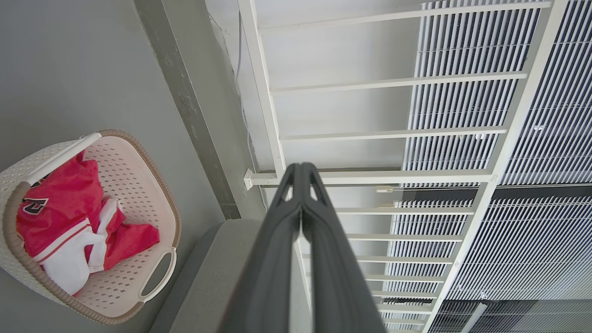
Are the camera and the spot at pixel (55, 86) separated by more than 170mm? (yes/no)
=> Yes.
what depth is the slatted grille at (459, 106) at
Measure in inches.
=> Around 30.4in.
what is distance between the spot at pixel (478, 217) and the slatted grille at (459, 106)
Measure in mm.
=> Around 542mm.
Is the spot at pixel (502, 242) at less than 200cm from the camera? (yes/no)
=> Yes.
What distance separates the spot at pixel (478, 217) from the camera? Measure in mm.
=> Around 1018mm.
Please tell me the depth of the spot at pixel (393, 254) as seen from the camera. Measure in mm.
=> Around 1298mm.
